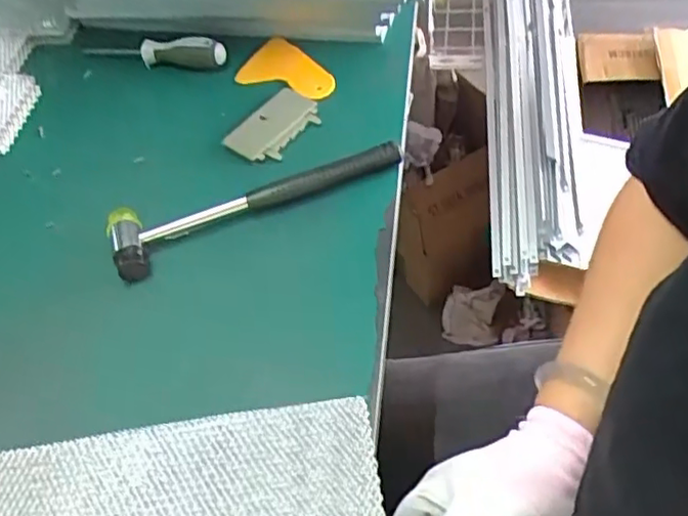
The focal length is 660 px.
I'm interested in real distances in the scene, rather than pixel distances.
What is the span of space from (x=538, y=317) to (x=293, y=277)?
80.5 centimetres

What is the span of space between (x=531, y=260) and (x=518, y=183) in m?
0.105

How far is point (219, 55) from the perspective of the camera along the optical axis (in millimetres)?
650

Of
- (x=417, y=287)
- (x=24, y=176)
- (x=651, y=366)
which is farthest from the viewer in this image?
(x=417, y=287)

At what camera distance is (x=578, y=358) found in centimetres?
41.6

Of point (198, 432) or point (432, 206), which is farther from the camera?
point (432, 206)

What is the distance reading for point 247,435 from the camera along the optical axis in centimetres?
42.0

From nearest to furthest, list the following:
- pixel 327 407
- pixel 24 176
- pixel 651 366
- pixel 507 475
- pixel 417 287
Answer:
pixel 651 366 < pixel 507 475 < pixel 327 407 < pixel 24 176 < pixel 417 287

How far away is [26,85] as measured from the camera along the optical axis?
0.641 meters

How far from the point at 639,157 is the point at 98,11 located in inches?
20.11

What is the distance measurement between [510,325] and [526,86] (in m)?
0.526

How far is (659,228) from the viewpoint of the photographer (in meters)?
0.383

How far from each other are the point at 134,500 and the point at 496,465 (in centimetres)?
22.1

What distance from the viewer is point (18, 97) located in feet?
2.082

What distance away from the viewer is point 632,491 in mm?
298

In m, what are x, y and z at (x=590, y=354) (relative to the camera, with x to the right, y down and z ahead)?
(0.153, 0.060, 0.409)

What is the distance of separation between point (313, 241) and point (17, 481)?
26.7 cm

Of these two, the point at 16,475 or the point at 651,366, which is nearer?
the point at 651,366

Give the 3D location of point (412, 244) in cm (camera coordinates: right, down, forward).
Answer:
(12.4, -2.5, 119.9)

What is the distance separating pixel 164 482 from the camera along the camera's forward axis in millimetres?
404

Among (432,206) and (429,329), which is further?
(429,329)

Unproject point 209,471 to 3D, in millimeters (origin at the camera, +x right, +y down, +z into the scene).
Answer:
(-84, 133, 408)

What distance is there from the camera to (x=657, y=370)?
0.298 m
